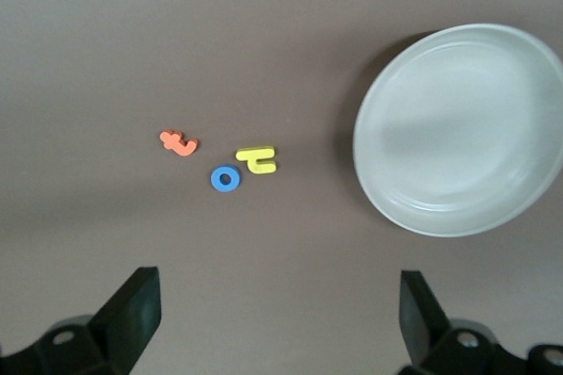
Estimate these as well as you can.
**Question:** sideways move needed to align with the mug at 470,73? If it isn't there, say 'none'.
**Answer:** none

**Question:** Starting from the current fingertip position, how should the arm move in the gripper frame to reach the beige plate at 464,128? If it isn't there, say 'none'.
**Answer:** right by 15 centimeters, up by 4 centimeters and forward by 22 centimeters

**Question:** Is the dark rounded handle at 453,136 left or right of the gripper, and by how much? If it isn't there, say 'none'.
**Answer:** none

